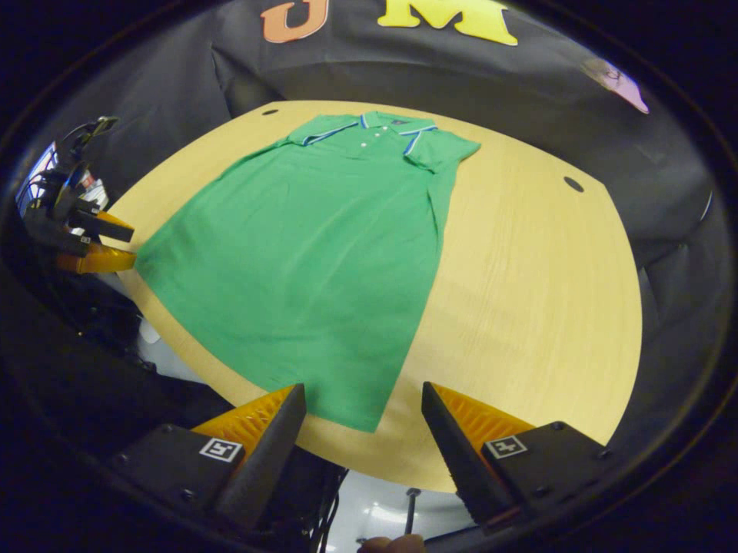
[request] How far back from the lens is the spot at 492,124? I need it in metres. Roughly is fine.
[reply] Its depth is about 0.48 m.
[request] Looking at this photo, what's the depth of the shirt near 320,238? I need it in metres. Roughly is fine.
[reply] 0.26 m.
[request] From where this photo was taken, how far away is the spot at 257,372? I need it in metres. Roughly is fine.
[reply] Looks like 0.18 m.
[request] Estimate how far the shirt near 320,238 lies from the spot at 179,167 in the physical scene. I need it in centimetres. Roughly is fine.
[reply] Roughly 51 cm in a straight line.
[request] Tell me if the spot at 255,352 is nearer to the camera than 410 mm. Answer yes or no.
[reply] Yes
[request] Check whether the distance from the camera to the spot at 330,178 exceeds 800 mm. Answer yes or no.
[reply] No
